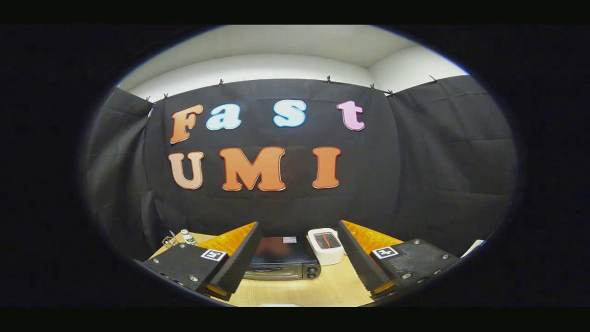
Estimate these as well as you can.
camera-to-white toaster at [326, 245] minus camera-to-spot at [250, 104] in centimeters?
roughly -25.6cm
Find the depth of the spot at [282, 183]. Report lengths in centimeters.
roughly 92.7cm
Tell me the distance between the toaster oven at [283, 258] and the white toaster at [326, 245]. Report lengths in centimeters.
roughly 22.8cm
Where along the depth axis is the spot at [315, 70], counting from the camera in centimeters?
roughly 150.1cm
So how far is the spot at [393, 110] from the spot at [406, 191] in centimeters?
roughly 84.4cm
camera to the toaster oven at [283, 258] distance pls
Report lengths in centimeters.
roughly 48.7cm
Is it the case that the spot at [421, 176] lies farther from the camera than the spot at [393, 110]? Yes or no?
no
